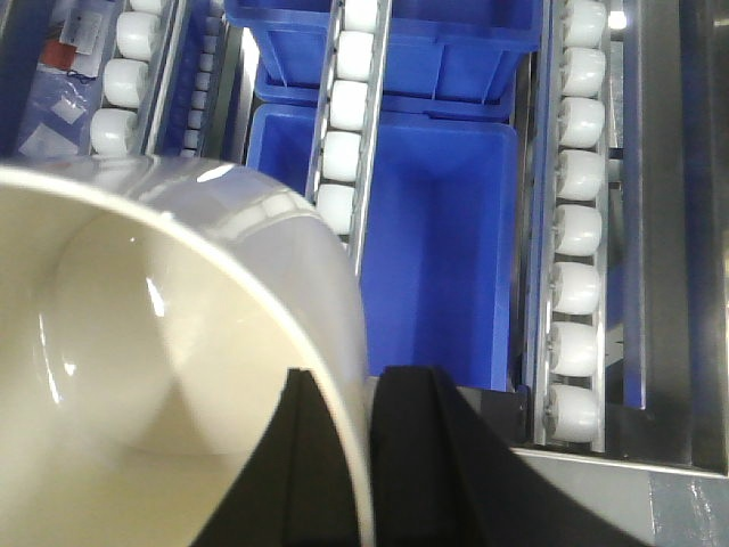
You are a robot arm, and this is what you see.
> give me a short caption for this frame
Gripper holding white cup over roller rack
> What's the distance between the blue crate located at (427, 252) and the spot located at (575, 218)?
52.6 cm
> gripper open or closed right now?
Closed, pinching a pale rim
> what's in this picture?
A black gripper pinches the rim of a large whitish cup-like object above blue plastic bins and metal rails lined with white rollers.
